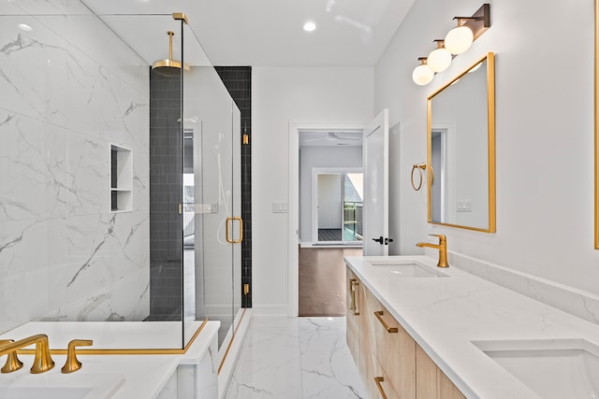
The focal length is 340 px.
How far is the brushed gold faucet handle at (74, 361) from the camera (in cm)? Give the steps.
Edge pixels: (81, 339), (72, 372)
True span: about 13.1 cm
Apparent span = sqrt((81 - 72)^2 + (372 - 339)^2) = 34 px
Depth = focal length * true span / apparent span = 340 * 13.1 / 34 = 131.0 cm
